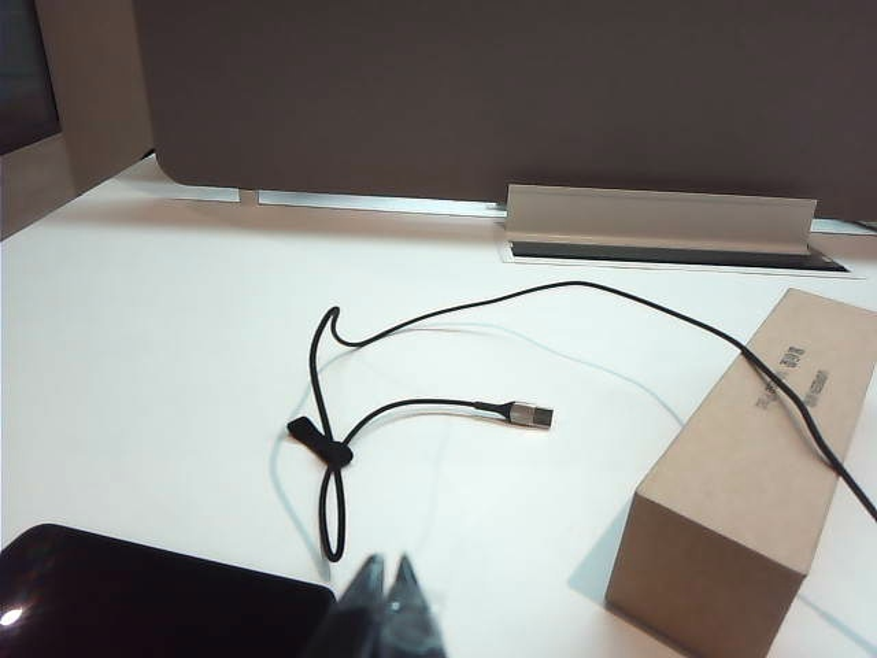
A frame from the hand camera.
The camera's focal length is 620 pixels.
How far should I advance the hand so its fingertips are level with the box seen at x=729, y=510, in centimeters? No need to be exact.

12 cm

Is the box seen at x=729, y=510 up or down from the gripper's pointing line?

down

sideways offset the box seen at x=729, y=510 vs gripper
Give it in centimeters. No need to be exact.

right: 12 cm

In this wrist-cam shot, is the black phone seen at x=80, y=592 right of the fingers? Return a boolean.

false

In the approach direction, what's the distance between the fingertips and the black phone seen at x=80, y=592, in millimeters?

112 mm

